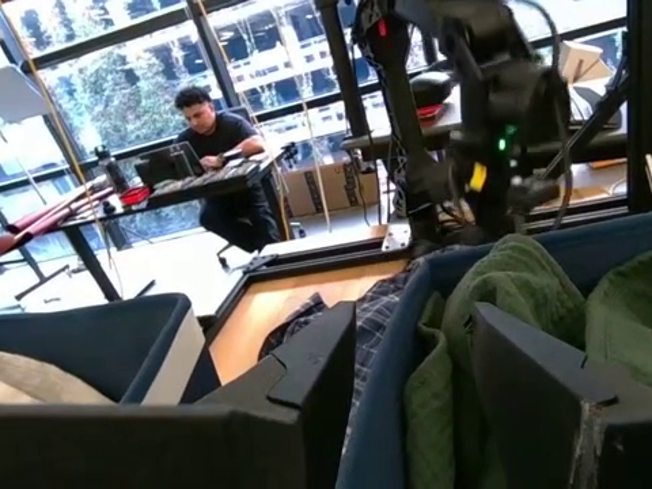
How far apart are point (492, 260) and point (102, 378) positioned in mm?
310

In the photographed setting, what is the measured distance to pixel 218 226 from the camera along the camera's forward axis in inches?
123.90

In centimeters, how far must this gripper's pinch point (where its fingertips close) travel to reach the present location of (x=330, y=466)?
3.8

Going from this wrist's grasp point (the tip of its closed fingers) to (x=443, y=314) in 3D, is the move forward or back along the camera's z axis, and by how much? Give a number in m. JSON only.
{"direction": "forward", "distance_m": 0.118}

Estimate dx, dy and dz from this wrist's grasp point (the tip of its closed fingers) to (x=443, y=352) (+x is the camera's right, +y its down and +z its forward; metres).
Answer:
(0.034, 0.031, 0.093)

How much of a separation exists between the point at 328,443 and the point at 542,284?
6.11 inches

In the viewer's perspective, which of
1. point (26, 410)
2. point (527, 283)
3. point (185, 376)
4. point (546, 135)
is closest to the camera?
point (26, 410)

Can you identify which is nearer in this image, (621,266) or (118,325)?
(621,266)

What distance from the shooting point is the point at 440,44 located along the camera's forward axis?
0.500 metres

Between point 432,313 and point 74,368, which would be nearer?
point 432,313

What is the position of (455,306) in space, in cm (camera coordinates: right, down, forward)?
(6.4, 3.0, 21.0)

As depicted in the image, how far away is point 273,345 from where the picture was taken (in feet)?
1.914

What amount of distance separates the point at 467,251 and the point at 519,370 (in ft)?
0.629

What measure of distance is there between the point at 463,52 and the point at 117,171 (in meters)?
2.796

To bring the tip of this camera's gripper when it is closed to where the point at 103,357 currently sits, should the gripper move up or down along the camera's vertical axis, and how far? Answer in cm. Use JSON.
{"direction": "down", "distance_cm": 6.7}

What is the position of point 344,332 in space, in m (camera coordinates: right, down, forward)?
(0.004, 0.018, 0.091)

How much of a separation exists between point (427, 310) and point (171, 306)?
0.180 meters

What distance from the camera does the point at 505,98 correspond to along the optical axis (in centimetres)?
43.2

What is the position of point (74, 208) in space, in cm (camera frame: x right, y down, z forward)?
(-154.3, -22.1, 286.3)

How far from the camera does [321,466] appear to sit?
80 mm

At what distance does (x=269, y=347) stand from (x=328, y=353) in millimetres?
522

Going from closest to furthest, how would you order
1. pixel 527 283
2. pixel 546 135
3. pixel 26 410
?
1. pixel 26 410
2. pixel 527 283
3. pixel 546 135

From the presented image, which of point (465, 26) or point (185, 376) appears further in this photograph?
point (465, 26)

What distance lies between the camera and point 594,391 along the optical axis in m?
0.057

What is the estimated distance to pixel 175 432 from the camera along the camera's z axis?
0.042 meters

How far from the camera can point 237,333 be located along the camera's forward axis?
0.760 metres

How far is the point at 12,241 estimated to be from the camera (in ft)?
9.002
